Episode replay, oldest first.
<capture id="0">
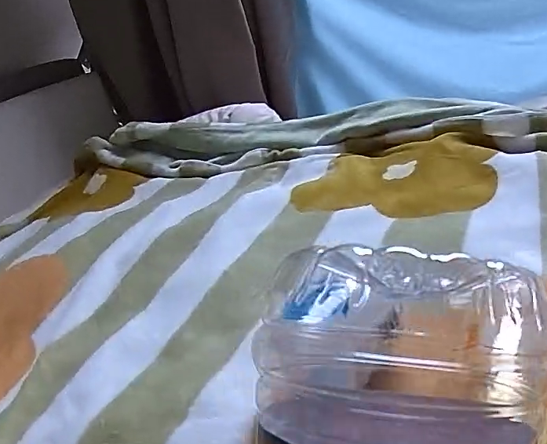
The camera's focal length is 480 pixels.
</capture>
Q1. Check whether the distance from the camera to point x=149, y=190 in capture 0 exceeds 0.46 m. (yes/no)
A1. Yes

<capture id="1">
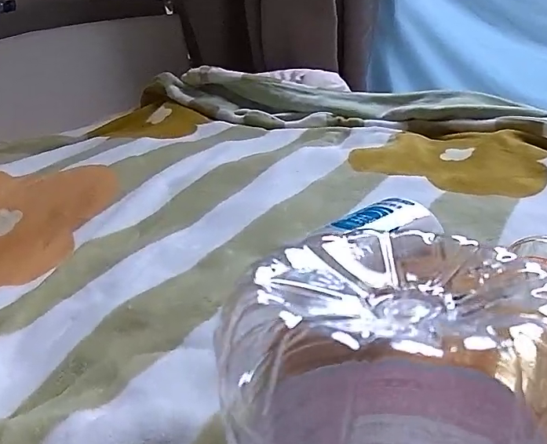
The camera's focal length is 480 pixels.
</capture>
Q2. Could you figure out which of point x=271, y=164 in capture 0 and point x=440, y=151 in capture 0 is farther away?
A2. Point x=271, y=164 in capture 0

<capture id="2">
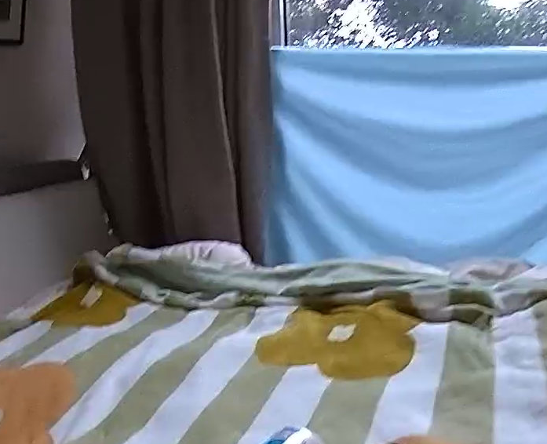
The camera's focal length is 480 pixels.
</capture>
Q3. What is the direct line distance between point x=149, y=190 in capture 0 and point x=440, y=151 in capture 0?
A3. Approx. 0.437 m

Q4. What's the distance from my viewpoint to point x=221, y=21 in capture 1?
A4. Approx. 1.217 m

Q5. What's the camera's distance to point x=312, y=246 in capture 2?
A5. Approx. 1.374 m

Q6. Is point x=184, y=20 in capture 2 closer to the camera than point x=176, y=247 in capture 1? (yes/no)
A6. No

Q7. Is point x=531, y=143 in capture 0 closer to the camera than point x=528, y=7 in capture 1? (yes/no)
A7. Yes

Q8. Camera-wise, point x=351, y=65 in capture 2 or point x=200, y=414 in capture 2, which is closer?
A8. Point x=200, y=414 in capture 2

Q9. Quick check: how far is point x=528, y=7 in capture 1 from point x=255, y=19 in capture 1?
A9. Approx. 0.637 m

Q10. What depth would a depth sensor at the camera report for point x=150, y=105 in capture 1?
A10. Approx. 0.920 m

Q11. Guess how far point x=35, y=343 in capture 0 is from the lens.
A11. Approx. 0.449 m

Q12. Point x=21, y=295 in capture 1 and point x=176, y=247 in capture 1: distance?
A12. Approx. 0.146 m

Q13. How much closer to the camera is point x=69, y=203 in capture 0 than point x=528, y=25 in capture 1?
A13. 0.158 m

